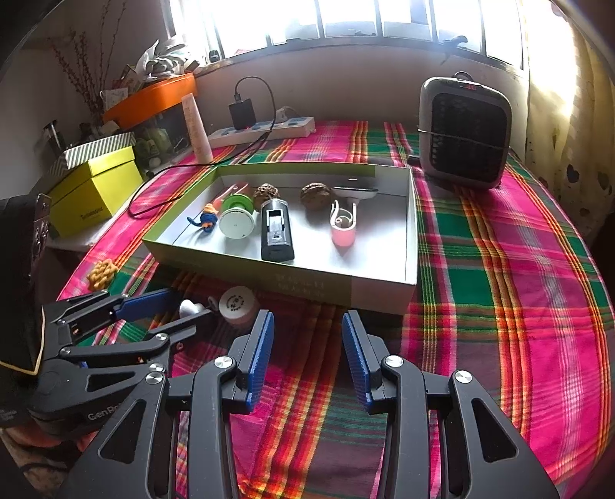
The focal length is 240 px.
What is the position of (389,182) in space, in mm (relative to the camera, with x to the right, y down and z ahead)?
(88, -79, 228)

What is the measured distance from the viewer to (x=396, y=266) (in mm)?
175

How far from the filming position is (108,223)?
1.102ft

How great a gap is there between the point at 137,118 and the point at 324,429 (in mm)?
675

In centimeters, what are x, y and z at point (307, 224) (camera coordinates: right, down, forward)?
(0.2, -3.1, 22.4)

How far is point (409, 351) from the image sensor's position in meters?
0.129

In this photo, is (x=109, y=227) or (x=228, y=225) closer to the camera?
(x=228, y=225)

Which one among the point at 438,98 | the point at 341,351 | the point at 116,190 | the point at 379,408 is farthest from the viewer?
the point at 116,190

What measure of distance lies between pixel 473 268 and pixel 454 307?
0.153 feet

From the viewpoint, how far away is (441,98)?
0.599 feet

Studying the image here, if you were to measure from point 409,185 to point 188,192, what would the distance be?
0.801ft

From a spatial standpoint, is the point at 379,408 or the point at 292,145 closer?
the point at 379,408

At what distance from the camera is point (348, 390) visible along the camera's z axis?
0.120 meters

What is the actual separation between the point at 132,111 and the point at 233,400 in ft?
2.143

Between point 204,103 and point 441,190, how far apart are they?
660mm

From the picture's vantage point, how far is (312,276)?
5.65 inches

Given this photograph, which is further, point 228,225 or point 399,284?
point 228,225

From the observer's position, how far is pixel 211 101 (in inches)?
21.01

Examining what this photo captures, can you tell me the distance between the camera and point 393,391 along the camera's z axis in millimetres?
68

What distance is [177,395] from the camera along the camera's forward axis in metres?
0.063

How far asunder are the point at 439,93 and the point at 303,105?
0.421 metres

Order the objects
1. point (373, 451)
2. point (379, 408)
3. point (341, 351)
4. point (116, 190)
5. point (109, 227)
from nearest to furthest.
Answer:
point (379, 408) < point (373, 451) < point (341, 351) < point (109, 227) < point (116, 190)

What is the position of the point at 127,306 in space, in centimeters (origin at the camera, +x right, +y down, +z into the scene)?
(-13.2, 3.7, 13.7)
